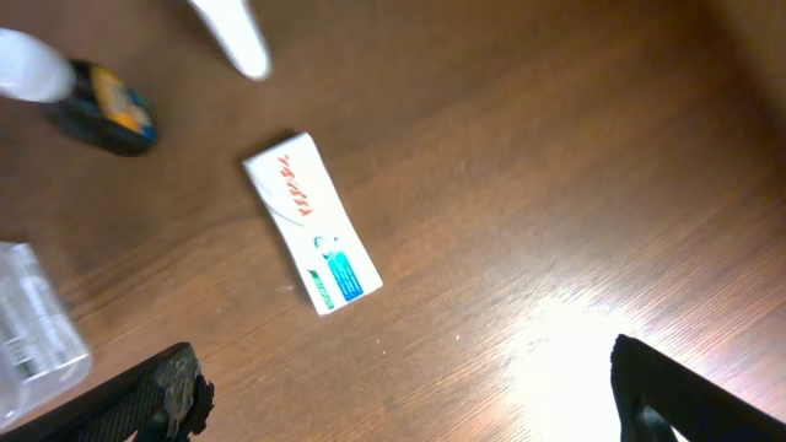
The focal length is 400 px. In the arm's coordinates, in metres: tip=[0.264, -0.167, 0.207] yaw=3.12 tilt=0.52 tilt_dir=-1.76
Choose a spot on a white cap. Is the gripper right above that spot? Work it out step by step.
White cap: at (37, 73)
Going straight down, the gripper lands at: (365, 291)
Gap right in the image ≈ -0.167 m
Gap up in the image ≈ 0.115 m
Image right, in the arm's axes = (cos(yaw), sin(yaw)) = (cos(3.12), sin(3.12)) = (-1.000, 0.022)
Image up, in the arm's axes = (-sin(yaw), cos(yaw)) = (-0.022, -1.000)
Move = gap right × image right + gap up × image up = -0.167 × (-1.000, 0.022) + 0.115 × (-0.022, -1.000) = (0.164, -0.119) m
Goal = tip + move = (0.264, -0.167) + (0.164, -0.119) = (0.428, -0.286) m
Distance to move = √(0.164² + (-0.119)²) = 0.203 m
Lined up (within 0.02 m)? 0.203 ≥ 0.02, so no
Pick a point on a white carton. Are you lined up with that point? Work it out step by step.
White carton: at (287, 172)
Going straight down, the gripper lands at: (365, 291)
Gap right in the image ≈ -0.056 m
Gap up in the image ≈ 0.083 m
Image right, in the arm's axes = (cos(yaw), sin(yaw)) = (cos(3.12), sin(3.12)) = (-1.000, 0.022)
Image up, in the arm's axes = (-sin(yaw), cos(yaw)) = (-0.022, -1.000)
Move = gap right × image right + gap up × image up = -0.056 × (-1.000, 0.022) + 0.083 × (-0.022, -1.000) = (0.054, -0.084) m
Goal = tip + move = (0.264, -0.167) + (0.054, -0.084) = (0.318, -0.251) m
Distance to move = √(0.054² + (-0.084)²) = 0.100 m
Lined up (within 0.02 m)? 0.100 ≥ 0.02, so no
